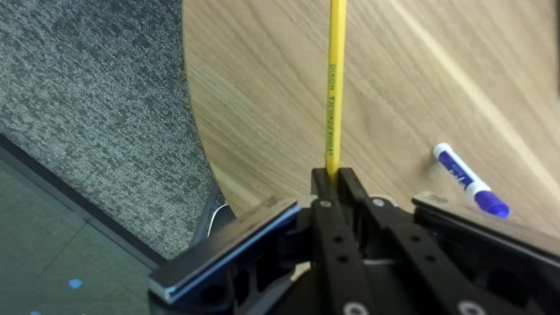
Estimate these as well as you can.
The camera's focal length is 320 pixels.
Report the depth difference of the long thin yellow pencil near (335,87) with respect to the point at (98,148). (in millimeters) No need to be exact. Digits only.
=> -1004
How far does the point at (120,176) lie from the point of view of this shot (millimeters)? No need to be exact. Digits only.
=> 1224
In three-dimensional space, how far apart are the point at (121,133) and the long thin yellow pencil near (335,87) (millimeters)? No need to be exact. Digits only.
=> 1142
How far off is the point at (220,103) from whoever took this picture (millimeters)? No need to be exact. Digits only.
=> 359
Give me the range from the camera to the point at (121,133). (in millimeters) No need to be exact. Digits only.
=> 1140
